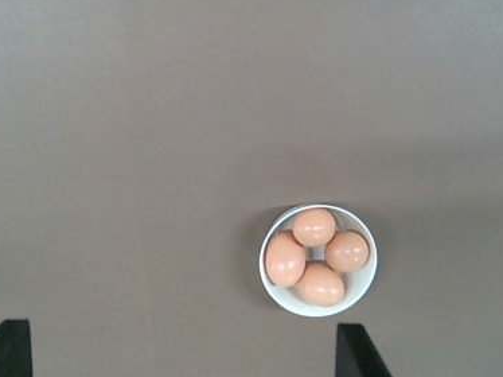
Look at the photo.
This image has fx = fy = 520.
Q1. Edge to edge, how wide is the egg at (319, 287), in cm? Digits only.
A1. 4.5

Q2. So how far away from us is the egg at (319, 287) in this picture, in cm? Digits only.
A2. 51.4

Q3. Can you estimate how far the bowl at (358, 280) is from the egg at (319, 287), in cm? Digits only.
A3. 4.5

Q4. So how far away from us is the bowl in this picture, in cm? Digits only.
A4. 52.8

